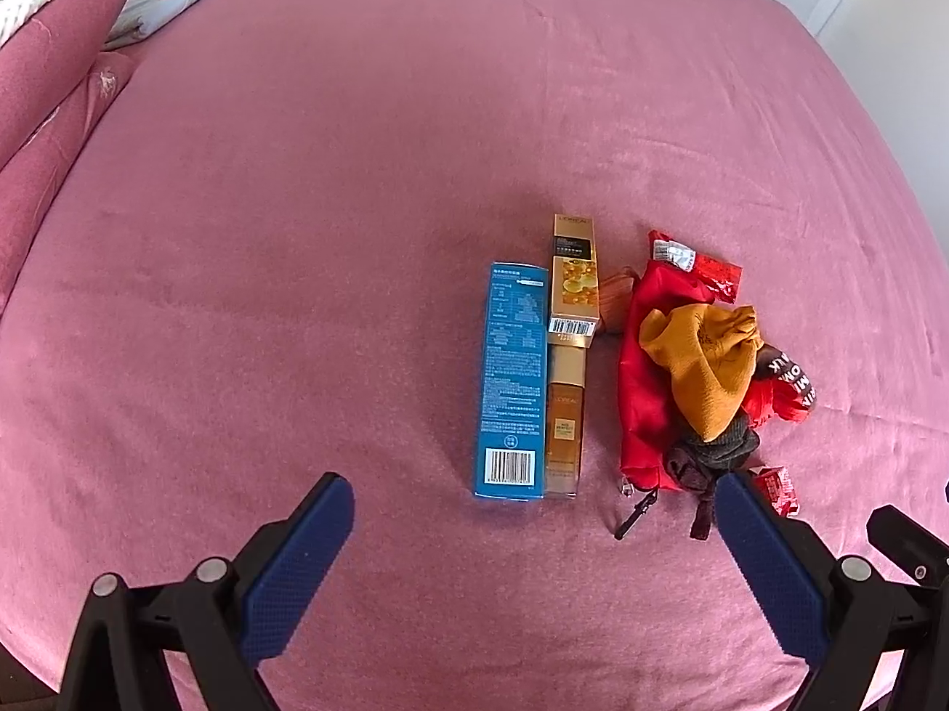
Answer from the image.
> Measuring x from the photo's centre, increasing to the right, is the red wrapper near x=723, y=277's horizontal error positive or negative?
positive
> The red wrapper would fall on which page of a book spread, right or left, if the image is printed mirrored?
left
